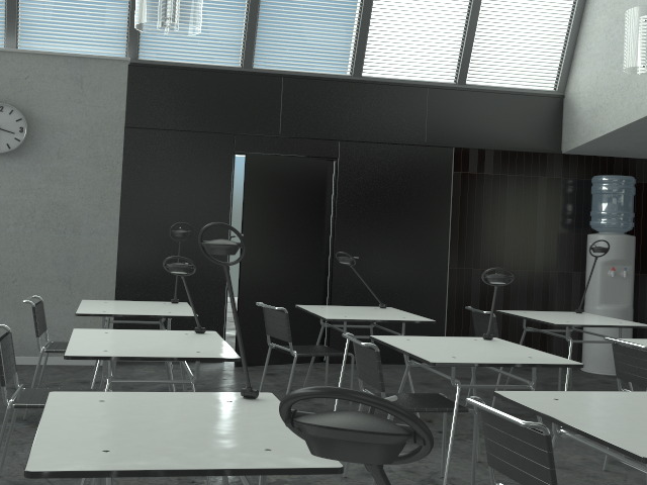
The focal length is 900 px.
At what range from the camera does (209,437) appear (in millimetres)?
2284

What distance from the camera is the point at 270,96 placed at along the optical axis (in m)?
7.78

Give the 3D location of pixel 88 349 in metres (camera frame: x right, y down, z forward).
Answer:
(-0.97, 0.44, 3.69)

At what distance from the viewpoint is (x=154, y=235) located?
757cm

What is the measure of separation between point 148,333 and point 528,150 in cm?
507

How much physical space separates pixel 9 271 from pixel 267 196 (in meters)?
2.19

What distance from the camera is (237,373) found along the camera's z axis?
724 centimetres

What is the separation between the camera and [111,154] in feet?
23.8

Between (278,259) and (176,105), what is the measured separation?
1.58m

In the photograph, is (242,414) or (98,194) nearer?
(242,414)

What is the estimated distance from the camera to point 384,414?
19.4 ft

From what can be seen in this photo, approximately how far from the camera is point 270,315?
227 inches

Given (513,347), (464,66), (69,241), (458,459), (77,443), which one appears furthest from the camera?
(464,66)

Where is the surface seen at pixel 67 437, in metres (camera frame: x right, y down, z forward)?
(-0.63, 0.48, 2.21)

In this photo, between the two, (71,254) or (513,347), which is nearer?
(513,347)

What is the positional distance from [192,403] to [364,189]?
546 centimetres

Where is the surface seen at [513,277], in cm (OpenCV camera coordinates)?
(88, 16, 424)

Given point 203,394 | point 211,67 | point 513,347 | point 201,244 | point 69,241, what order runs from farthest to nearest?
point 211,67
point 69,241
point 513,347
point 203,394
point 201,244

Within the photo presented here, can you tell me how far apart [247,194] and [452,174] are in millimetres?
1950

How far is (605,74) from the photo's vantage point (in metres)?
7.79

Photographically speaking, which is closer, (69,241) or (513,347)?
(513,347)

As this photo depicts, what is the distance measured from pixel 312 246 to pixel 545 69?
8.97 feet

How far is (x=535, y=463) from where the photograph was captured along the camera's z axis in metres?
2.54
